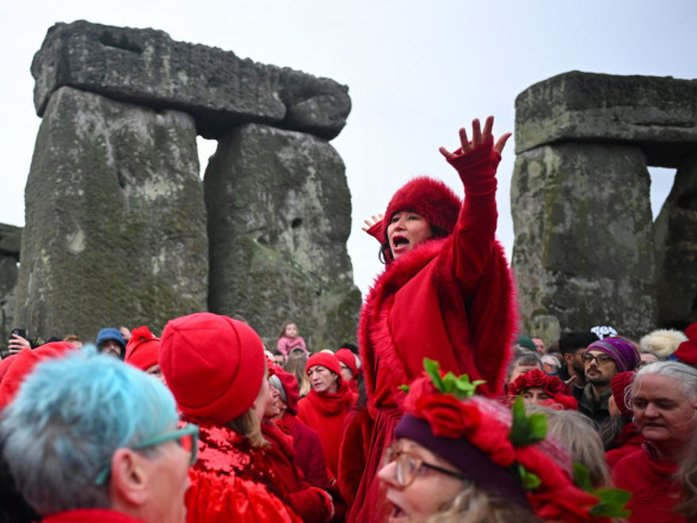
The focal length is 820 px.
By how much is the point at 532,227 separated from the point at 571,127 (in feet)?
3.54

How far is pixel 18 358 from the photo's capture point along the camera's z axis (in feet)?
9.62

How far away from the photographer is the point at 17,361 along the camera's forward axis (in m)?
2.91

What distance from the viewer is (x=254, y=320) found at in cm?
861

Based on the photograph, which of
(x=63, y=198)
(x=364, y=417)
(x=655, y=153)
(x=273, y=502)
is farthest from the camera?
(x=655, y=153)

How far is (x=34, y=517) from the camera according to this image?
1778 mm

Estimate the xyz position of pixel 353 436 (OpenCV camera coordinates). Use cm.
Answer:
(2, 60, 282)

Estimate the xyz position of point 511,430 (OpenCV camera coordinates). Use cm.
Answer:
(30, 31, 150)

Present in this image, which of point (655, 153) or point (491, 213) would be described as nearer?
point (491, 213)

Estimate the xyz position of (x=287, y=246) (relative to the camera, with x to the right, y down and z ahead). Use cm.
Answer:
(-69, -17, 918)

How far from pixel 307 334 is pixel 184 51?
3280 mm

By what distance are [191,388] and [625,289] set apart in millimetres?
7069

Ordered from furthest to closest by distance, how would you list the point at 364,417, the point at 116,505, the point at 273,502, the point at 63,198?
the point at 63,198
the point at 364,417
the point at 273,502
the point at 116,505

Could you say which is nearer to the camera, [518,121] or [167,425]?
[167,425]

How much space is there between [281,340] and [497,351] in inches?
210

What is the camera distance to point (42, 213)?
787 centimetres

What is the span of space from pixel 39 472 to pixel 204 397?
871 millimetres

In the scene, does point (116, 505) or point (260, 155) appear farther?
point (260, 155)

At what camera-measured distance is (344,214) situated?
9626 millimetres

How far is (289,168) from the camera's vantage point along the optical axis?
364 inches

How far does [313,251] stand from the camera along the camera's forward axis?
9.37 metres

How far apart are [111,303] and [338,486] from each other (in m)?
5.27

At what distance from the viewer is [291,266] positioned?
357 inches
